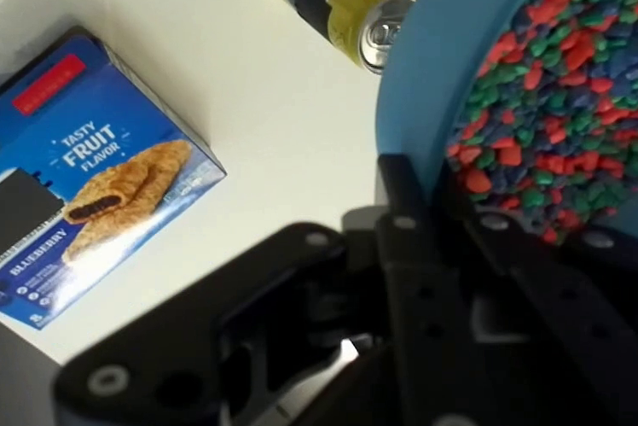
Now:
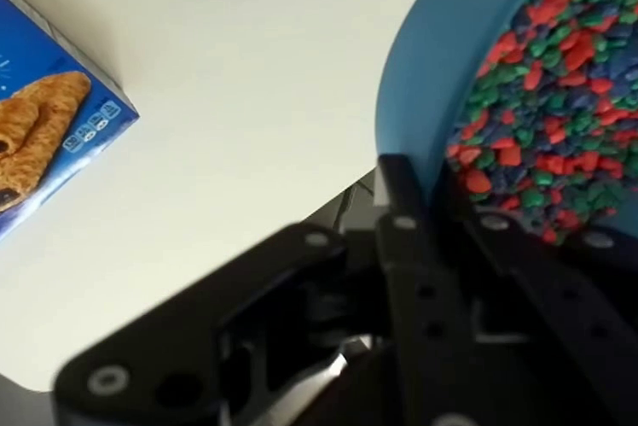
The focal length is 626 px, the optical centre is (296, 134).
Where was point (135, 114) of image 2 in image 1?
[223, 173]
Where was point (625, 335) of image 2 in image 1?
on the gripper
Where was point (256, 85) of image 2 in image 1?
[321, 142]
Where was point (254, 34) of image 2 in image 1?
[323, 100]
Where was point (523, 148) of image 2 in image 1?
moved
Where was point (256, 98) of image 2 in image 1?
[320, 153]
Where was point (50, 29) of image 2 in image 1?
[161, 104]
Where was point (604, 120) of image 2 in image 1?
moved
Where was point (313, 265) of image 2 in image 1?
on the gripper
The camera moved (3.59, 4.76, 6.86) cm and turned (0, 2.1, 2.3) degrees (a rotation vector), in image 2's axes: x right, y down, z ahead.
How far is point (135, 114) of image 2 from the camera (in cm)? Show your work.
In image 1: (223, 173)
Lens distortion: small
Corrected for the turn = (223, 173) rotated by (0, -2.1, -2.3) degrees = (201, 177)
Parallax in x = 201 - 135 = 66 px
Pixels from centre = 201 - 296 = -95 px
Depth = (focal length · move right - pixels from centre · move ahead) / parallax = (626 · 3.59 - (-95) · 6.86) / 66 = (2247.34 - (-651.7)) / 66 = 2899.04 / 66 = 43.9 cm
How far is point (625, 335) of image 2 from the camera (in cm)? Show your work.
In image 1: it moves with the camera, so can't triangulate
Depth by eye ≈ 8.8 cm
